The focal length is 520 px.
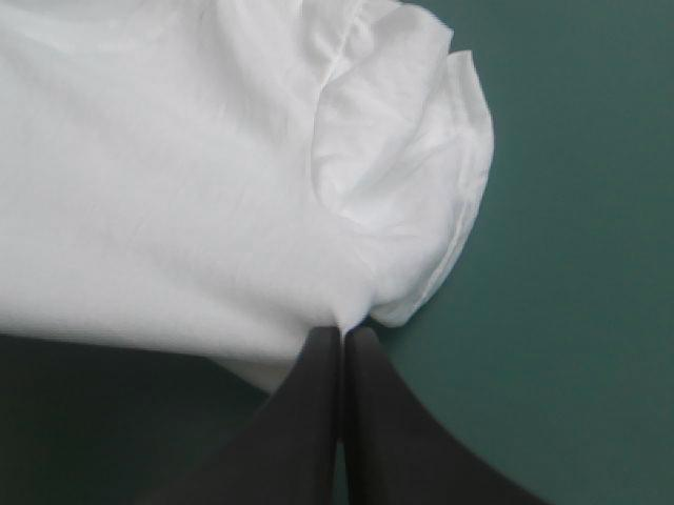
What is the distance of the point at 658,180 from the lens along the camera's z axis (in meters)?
0.276

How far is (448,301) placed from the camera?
0.772ft

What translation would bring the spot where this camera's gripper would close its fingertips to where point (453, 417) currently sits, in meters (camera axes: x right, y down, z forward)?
(0.046, 0.044, 0.089)

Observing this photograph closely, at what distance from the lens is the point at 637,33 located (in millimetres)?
335

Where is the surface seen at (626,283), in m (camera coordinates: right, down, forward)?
(0.136, 0.026, 0.245)

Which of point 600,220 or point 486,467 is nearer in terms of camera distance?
point 486,467

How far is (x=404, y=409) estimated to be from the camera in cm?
8.4

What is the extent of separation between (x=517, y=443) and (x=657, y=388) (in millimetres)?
68

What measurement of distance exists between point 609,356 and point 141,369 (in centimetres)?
19.7

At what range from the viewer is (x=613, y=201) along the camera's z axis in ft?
0.879

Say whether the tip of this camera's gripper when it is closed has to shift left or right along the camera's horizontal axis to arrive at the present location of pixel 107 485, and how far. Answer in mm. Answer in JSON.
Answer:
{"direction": "left", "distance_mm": 84}

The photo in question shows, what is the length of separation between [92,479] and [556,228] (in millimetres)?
228

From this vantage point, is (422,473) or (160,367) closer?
(422,473)

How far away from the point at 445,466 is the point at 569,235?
0.706 ft

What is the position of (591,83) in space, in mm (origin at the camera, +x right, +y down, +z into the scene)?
(151, -85, 309)

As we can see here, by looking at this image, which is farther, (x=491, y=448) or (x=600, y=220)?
(x=600, y=220)

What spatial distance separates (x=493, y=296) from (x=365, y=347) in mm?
148

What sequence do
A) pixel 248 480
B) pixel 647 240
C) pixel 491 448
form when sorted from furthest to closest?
pixel 647 240 > pixel 491 448 > pixel 248 480

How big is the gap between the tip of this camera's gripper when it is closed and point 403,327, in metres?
0.110

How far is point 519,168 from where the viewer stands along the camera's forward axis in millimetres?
275

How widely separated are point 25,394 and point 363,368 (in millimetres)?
169

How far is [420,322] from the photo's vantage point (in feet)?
0.753

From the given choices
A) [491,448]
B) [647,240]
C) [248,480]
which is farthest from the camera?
[647,240]

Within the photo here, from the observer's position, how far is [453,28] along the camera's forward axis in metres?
0.325

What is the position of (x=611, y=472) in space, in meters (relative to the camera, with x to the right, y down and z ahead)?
(0.107, 0.095, 0.204)

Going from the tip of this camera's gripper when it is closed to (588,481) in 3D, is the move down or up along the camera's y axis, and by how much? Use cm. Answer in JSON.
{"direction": "down", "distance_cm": 6.6}

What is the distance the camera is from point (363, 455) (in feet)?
0.240
